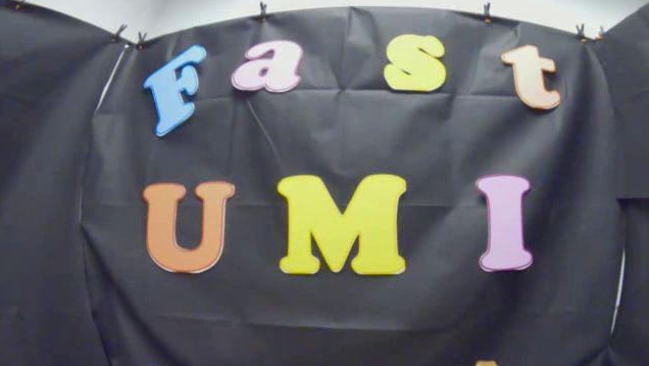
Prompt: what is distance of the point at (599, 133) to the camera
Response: 77 centimetres

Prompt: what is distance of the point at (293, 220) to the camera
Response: 92 centimetres

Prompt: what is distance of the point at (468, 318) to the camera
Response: 77 centimetres

